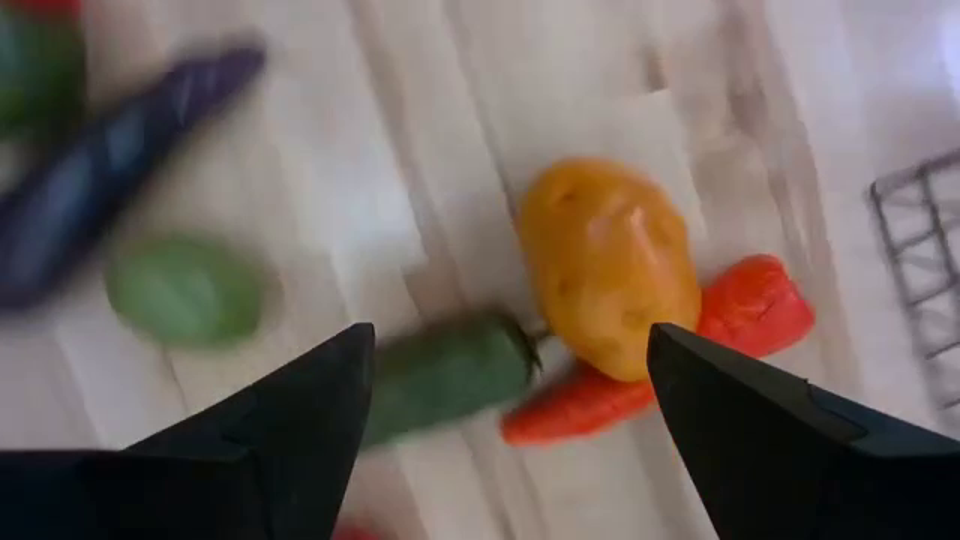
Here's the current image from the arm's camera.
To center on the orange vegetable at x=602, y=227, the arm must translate right.
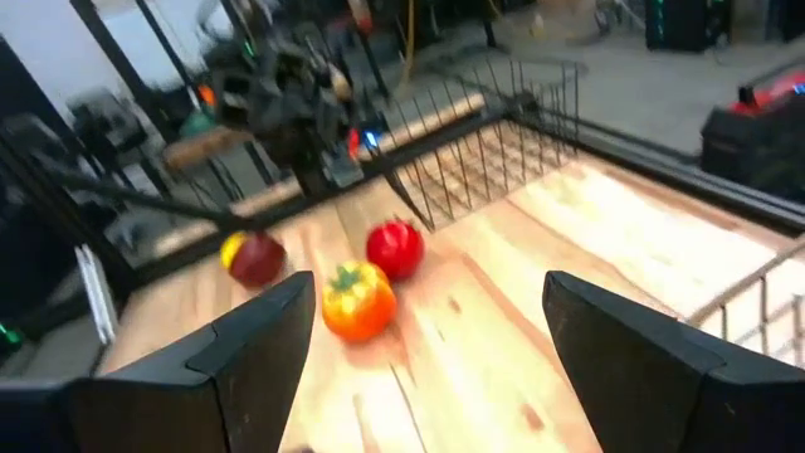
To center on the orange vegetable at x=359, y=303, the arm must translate left.
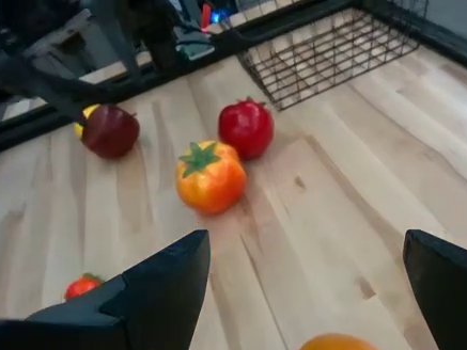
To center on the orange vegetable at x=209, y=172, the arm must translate left.
